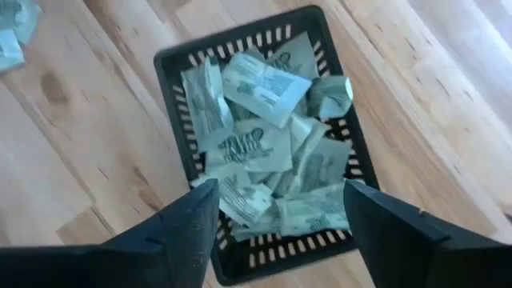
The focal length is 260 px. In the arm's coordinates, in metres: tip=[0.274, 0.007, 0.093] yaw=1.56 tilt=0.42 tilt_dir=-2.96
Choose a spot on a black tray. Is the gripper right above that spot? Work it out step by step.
Black tray: at (173, 59)
Going straight down, the gripper lands at: (285, 176)
Gap right in the image ≈ -0.073 m
Gap up in the image ≈ 0.076 m
Image right, in the arm's axes = (cos(yaw), sin(yaw)) = (cos(1.56), sin(1.56)) = (0.011, 1.000)
Image up, in the arm's axes = (-sin(yaw), cos(yaw)) = (-1.000, 0.011)
Move = gap right × image right + gap up × image up = -0.073 × (0.011, 1.000) + 0.076 × (-1.000, 0.011) = (-0.077, -0.072) m
New position = tip + move = (0.274, 0.007) + (-0.077, -0.072) = (0.197, -0.065) m
Length of the move = √((-0.077)² + (-0.072)²) = 0.105 m
Lined up (within 0.02 m)? 0.105 ≥ 0.02, so no
